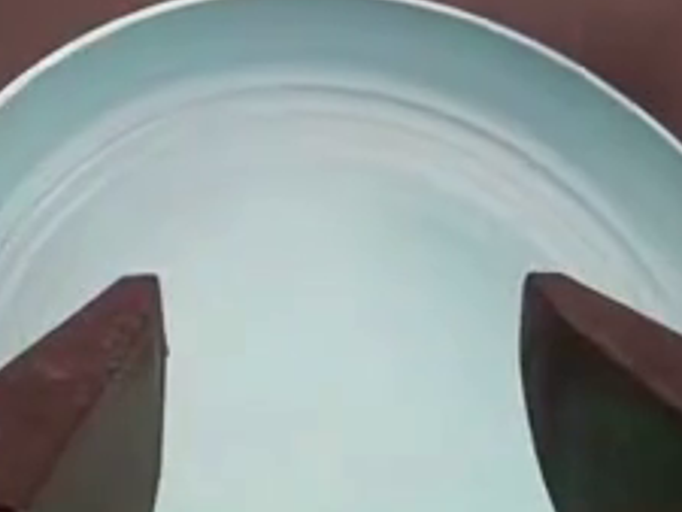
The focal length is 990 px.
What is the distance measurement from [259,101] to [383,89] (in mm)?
39

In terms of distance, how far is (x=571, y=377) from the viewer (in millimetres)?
96

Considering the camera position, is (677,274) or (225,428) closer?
(225,428)

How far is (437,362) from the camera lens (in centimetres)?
27.9

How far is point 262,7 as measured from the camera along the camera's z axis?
0.920 feet

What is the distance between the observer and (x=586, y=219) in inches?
11.92

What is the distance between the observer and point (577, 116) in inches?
11.95

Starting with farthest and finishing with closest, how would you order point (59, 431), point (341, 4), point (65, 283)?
point (341, 4)
point (65, 283)
point (59, 431)

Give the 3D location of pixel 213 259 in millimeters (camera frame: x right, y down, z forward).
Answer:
(-35, 1, 264)

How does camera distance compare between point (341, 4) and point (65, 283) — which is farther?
point (341, 4)

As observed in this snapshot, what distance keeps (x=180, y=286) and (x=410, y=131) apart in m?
0.088

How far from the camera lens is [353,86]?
295 millimetres

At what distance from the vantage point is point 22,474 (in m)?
0.064

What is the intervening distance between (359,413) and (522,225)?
0.079 m

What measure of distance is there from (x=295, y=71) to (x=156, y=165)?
0.054 meters

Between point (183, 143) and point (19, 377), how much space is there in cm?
19.6

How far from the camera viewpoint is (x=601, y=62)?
36.5cm

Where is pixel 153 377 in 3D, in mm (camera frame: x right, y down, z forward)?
(-18, 12, 94)

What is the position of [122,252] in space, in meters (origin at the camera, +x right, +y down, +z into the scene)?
(-0.057, -0.001, 0.252)

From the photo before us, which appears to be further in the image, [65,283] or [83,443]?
[65,283]

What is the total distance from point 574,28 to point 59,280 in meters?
0.221

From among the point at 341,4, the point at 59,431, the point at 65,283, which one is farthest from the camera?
the point at 341,4

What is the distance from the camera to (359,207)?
11.34 inches
